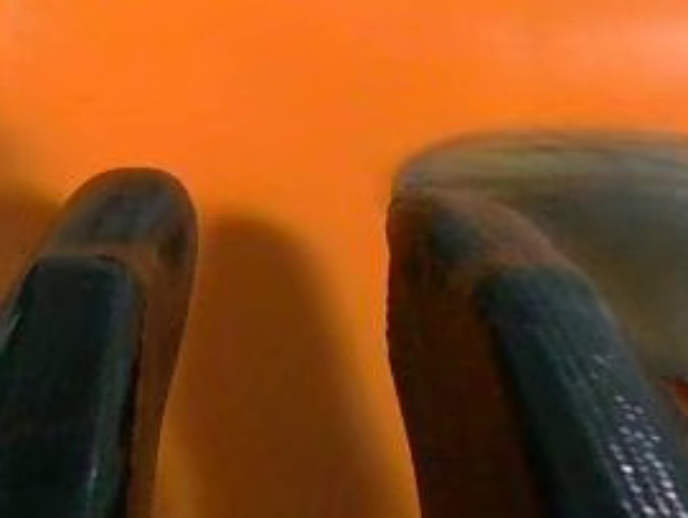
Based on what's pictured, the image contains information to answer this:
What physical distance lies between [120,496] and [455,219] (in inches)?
1.60

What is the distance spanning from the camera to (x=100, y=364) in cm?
6.6

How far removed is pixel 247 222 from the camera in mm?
133

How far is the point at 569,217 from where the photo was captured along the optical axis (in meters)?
0.14

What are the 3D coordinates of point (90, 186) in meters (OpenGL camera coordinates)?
(-0.024, 0.007, -0.094)

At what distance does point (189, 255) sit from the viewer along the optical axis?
95 mm

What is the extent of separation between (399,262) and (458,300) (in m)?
0.02

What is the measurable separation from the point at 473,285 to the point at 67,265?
0.097 feet

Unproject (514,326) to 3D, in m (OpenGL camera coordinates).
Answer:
(0.011, -0.004, -0.072)

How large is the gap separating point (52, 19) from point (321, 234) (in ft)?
0.18

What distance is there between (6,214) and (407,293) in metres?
0.06

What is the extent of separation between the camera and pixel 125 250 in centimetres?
7.8

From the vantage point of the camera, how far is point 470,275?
0.08m

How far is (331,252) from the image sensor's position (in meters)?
0.13

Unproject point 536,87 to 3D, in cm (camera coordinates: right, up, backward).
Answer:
(2.9, 2.6, -16.1)

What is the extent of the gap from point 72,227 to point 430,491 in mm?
36

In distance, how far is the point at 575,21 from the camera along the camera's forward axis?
0.17 metres

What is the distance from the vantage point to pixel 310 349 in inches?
4.69
